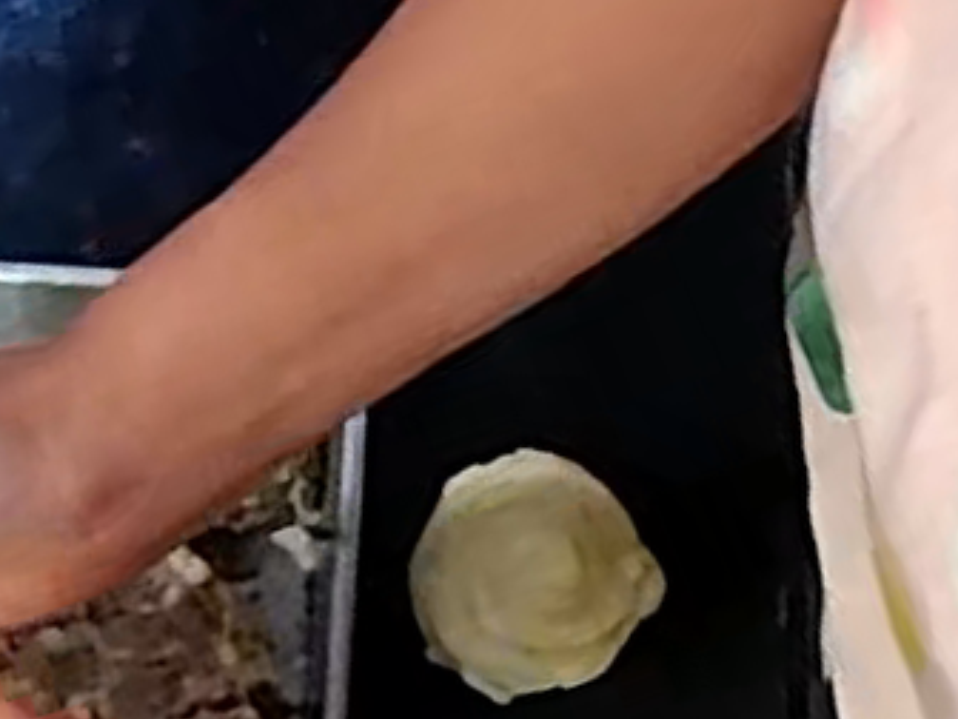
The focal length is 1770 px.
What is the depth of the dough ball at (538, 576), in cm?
59.5
